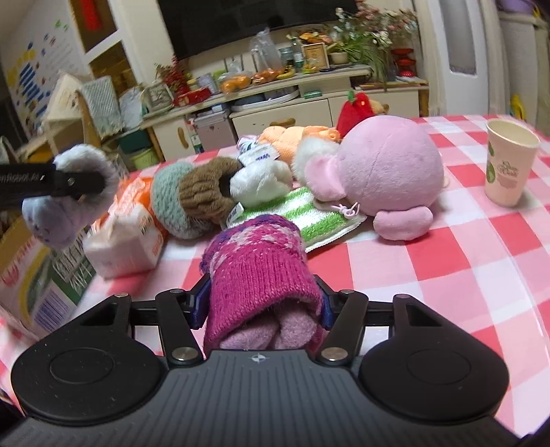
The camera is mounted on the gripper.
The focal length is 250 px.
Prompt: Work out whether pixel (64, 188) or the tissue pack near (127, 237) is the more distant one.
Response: The tissue pack near (127, 237).

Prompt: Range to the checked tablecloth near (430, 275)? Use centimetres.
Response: 17.5 cm.

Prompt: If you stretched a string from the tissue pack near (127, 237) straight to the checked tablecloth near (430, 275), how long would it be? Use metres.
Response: 0.308 m.

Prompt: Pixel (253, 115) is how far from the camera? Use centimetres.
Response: 130.8 cm.

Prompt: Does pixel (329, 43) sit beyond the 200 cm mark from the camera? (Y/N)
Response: N.

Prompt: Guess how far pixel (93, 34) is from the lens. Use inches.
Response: 49.0 in.

